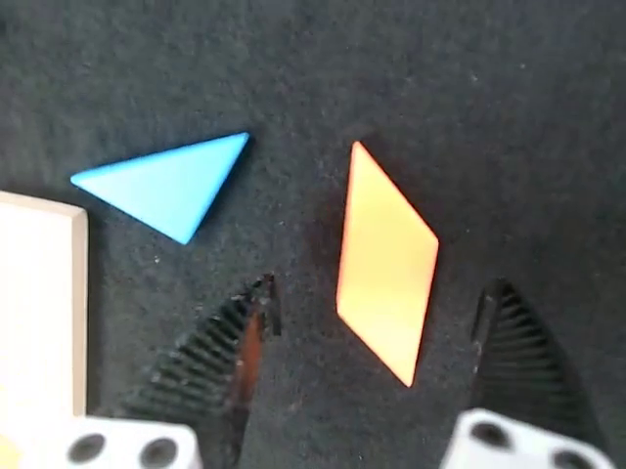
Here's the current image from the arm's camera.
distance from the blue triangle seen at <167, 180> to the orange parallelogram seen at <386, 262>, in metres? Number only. 0.064
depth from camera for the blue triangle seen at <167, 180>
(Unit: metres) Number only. 0.116
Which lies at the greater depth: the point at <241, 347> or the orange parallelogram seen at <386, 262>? orange parallelogram seen at <386, 262>
